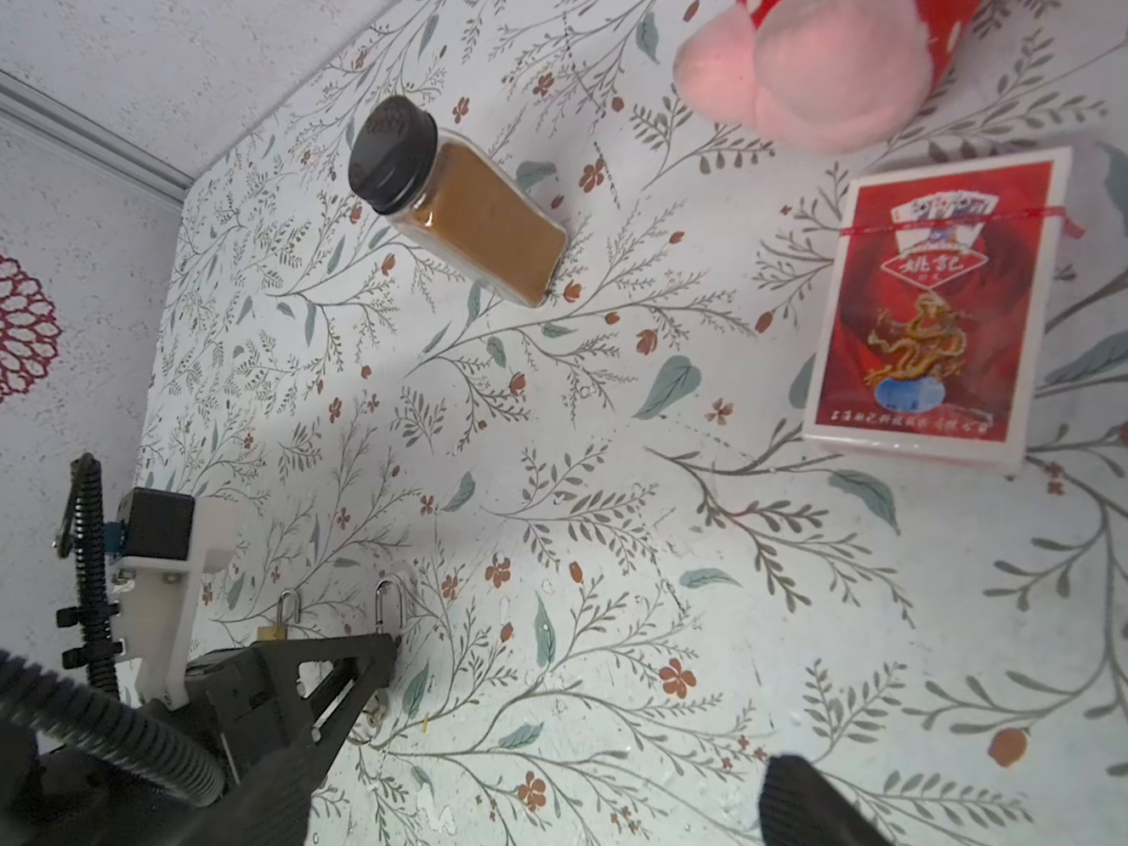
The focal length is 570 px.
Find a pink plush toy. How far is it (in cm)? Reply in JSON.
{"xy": [817, 64], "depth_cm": 16.4}
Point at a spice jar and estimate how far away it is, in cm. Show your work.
Position in the image: (420, 173)
Endpoints: (359, 132), (553, 271)
Span in the image = √((553 - 359)² + (271 - 132)²) = 239 px
Real span ≈ 10.7 cm
Distance = focal length · real span / span in the image = 570 · 10.7 / 239 = 25.5 cm
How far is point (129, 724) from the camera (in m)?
0.120
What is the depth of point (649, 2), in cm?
30.1
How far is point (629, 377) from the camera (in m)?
0.267
